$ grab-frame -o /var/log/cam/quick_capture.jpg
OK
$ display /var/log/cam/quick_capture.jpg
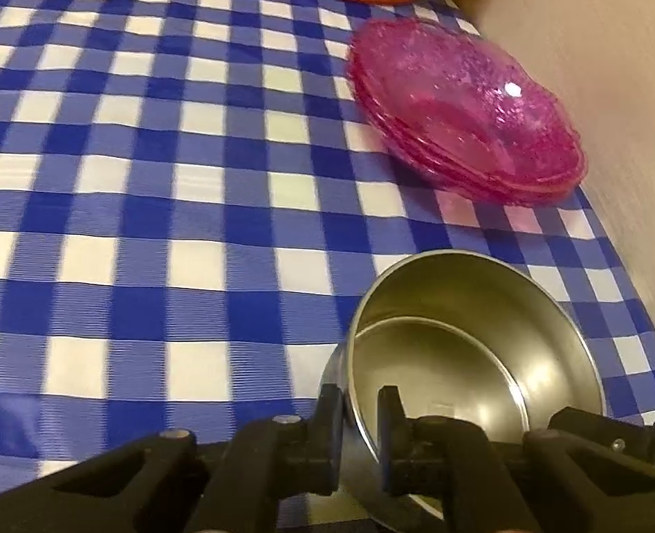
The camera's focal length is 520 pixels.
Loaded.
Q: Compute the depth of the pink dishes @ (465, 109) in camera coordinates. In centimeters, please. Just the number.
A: 38.4
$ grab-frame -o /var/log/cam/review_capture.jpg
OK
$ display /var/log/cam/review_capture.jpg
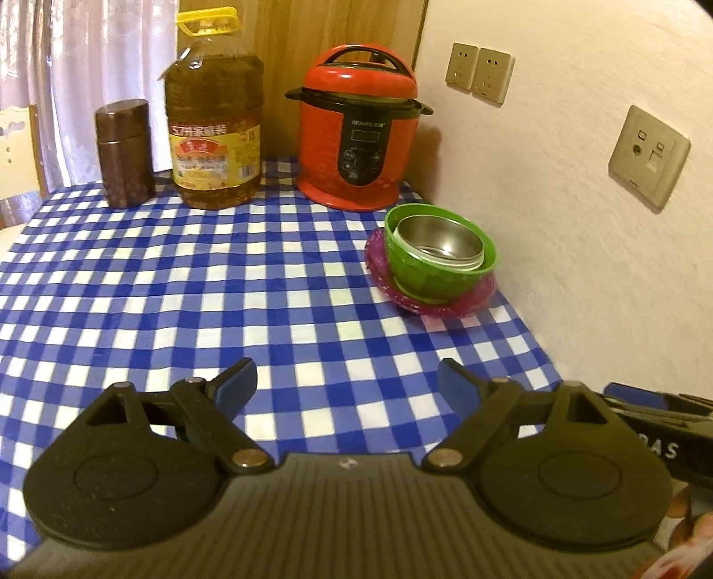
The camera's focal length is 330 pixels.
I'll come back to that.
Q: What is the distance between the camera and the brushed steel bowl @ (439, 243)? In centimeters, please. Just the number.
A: 43.5
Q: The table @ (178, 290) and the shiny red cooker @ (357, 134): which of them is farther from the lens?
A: shiny red cooker
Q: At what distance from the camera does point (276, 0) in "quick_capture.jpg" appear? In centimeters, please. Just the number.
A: 42.8
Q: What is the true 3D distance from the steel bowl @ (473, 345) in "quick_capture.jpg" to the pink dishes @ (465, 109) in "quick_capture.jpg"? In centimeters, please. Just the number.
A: 23.1
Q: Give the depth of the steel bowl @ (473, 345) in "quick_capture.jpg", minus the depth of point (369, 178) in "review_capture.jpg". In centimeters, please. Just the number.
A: -31.5
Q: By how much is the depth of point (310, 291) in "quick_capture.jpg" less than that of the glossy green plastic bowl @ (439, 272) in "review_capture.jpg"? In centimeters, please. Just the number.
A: 9.0
